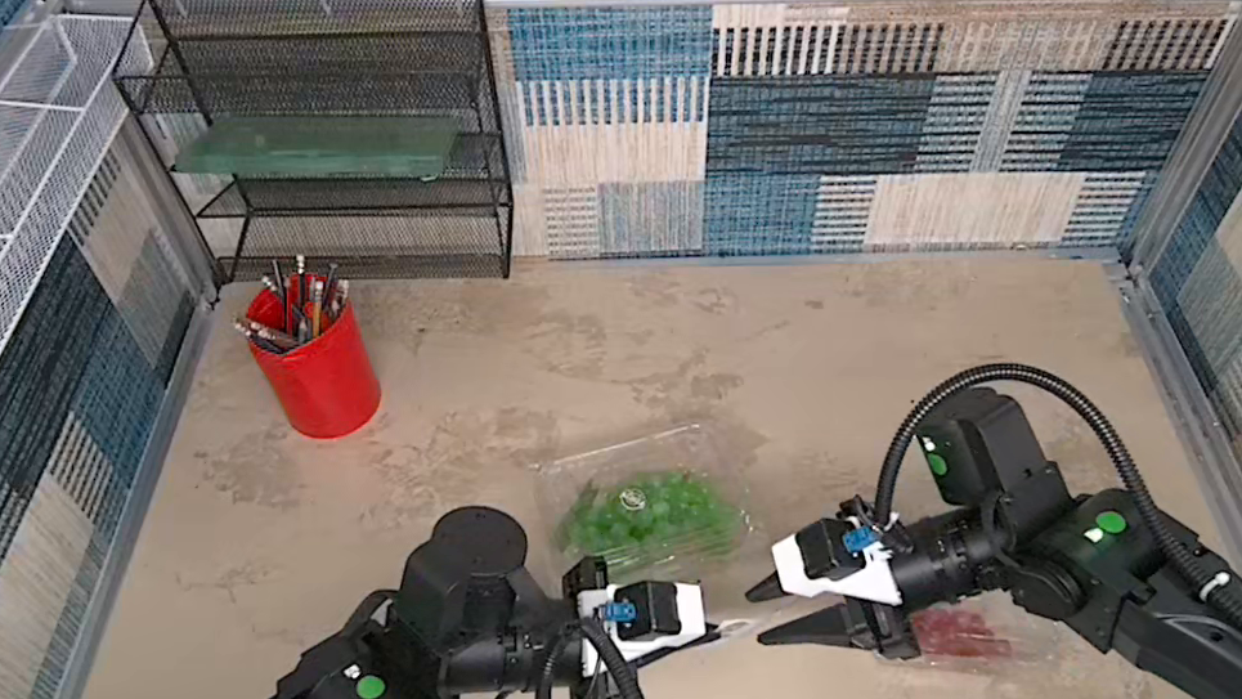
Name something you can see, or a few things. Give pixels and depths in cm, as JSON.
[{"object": "black wire mesh shelf", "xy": [294, 125], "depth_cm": 109.2}, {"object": "green tray on shelf", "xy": [250, 147], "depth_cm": 100.0}, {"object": "red pen cup", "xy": [308, 343], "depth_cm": 97.1}, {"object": "pens in cup", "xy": [297, 309], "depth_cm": 100.8}]
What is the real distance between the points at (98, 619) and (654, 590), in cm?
70.8
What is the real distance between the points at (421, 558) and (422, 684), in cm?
8.7
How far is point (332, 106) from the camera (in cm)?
110.0
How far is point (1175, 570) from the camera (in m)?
0.53
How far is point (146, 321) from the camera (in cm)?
113.8
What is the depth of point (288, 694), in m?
0.55
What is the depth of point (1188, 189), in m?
1.17
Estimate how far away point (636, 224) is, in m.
1.24
